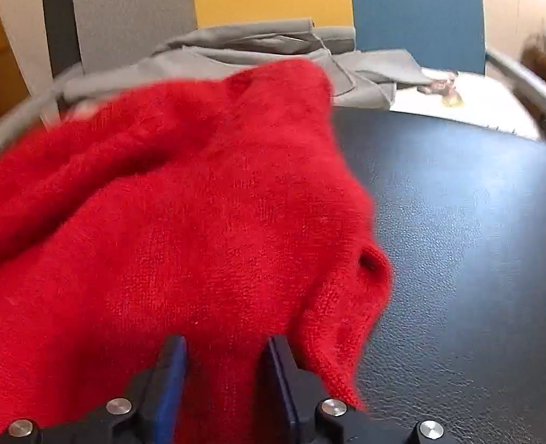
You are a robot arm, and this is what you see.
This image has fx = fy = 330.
**Which is more close to camera, the point at [174, 312] or the point at [479, 308]? Answer in JSON.**
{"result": "point at [174, 312]"}

**Find out if the point at [56, 222] is farther than 10 centimeters from the camera
Answer in JSON.**
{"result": true}

**Give me the depth of the point at [89, 105]. Answer in centimeters. Round it. Answer in JSON.**
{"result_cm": 67}

**Work out how far the point at [250, 128] is from the camera's viewpoint. Answer in centimeters. Round it. Answer in JSON.**
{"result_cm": 20}

**Identify the one closer to the camera: the point at [443, 276] or the point at [204, 37]. Answer in JSON.**
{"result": "point at [443, 276]"}

